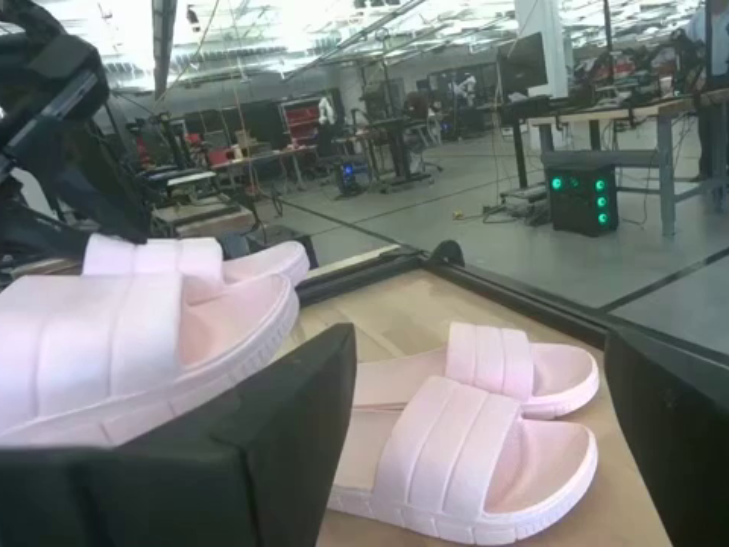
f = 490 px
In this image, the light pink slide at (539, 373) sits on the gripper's right.
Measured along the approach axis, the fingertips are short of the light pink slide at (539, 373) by 0.265 meters.
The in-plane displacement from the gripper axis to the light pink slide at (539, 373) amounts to 0.074 meters to the right and 0.172 meters down.
